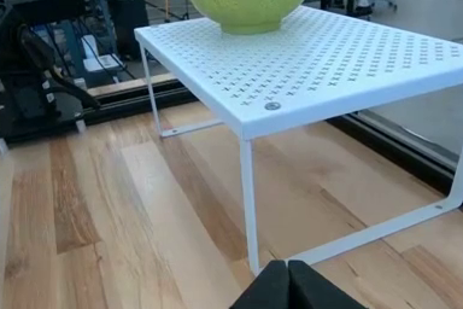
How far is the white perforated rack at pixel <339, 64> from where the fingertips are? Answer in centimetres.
About 23.8 centimetres.
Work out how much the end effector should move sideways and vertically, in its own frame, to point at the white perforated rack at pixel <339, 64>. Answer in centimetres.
5.6 centimetres right and 5.4 centimetres up.
